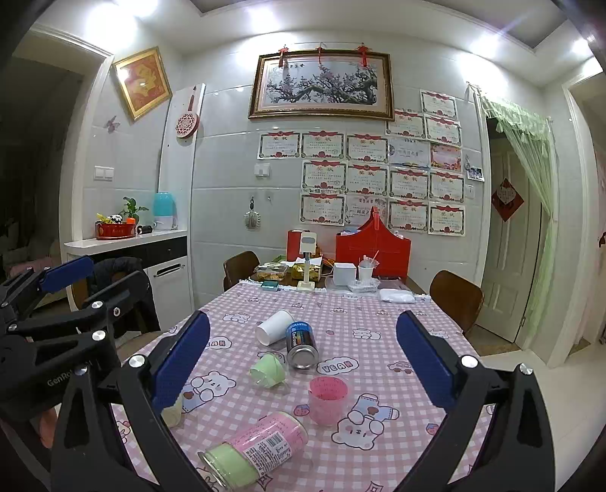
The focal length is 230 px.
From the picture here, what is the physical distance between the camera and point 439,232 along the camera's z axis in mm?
1320

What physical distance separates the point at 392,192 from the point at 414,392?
3.996 ft

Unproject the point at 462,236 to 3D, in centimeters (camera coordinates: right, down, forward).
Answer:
(107.0, -7.1, 129.1)

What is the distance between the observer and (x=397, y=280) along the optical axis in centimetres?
112.2

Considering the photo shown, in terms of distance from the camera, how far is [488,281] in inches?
72.58

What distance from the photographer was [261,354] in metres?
0.49

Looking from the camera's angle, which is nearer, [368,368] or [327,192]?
[368,368]

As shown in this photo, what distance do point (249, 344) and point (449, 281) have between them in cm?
94.3

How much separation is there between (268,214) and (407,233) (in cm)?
89.5

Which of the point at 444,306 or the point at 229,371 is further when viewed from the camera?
the point at 444,306

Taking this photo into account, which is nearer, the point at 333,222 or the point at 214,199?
the point at 333,222

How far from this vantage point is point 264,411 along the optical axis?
32.1cm

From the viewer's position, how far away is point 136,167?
4.378ft

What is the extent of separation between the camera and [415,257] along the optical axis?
4.495 ft

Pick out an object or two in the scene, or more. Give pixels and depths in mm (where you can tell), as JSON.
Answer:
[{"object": "pink translucent cup", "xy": [328, 399]}, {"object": "pink checked tablecloth", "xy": [379, 325], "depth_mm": 654}, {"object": "dark can", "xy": [302, 344], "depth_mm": 442}, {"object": "white paper cup", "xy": [274, 327], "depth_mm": 535}, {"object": "small green cup", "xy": [268, 370], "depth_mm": 374}]

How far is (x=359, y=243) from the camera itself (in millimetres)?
1217

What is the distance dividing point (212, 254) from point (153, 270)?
468 mm

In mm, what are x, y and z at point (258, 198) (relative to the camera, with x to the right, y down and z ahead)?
(-285, -319, 1502)
